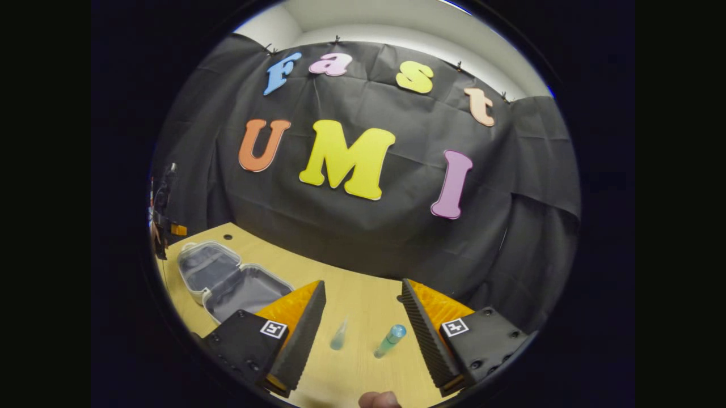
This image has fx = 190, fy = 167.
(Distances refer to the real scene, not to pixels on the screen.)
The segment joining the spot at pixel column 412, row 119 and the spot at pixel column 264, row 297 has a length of 94.2cm.
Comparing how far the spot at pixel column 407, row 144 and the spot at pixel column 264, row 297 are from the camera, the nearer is the spot at pixel column 264, row 297.
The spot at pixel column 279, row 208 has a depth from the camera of 83.3cm.
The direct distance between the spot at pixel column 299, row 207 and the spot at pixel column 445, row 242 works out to 68.0cm.
